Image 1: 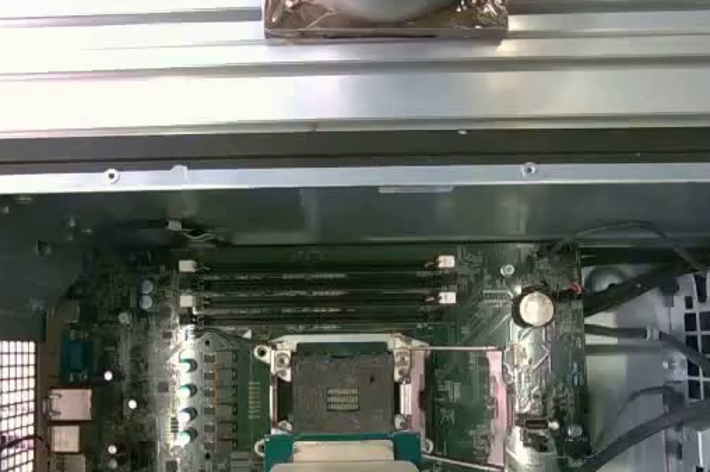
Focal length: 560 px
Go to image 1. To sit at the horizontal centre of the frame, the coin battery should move left.
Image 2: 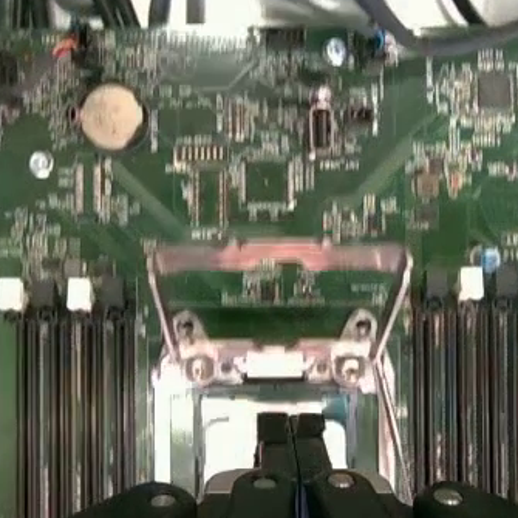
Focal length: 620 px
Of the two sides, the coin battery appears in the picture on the left.
